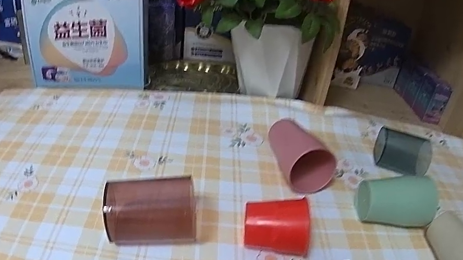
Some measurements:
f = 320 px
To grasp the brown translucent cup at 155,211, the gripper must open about 91 millimetres.
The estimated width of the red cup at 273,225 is 67 millimetres.
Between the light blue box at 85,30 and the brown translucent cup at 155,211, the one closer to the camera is the brown translucent cup.
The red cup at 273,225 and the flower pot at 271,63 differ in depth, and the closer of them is the red cup.
